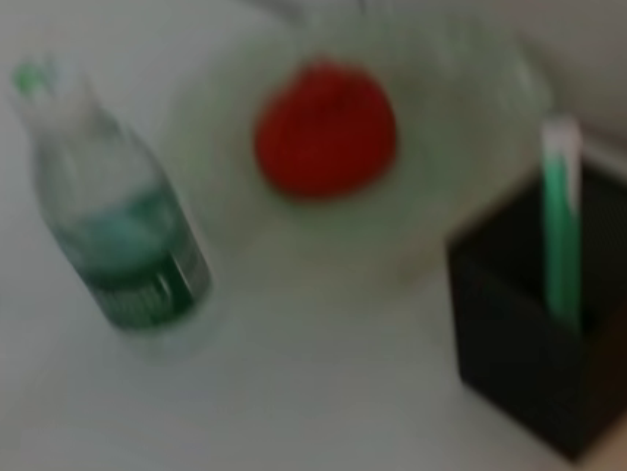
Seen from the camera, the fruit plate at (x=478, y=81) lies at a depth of 536 millimetres.
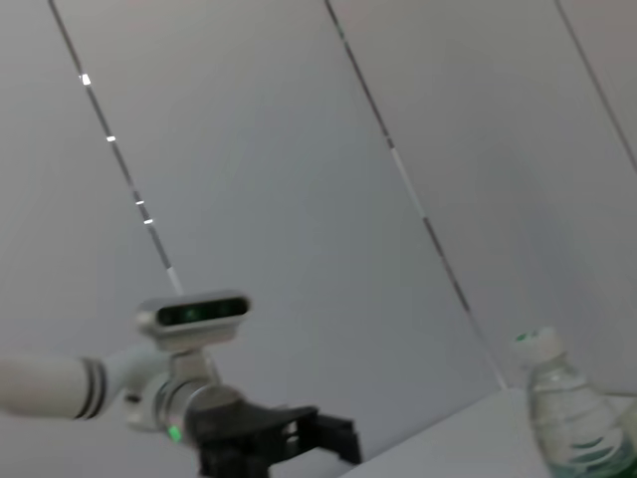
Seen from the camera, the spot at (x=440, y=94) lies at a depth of 832 millimetres.
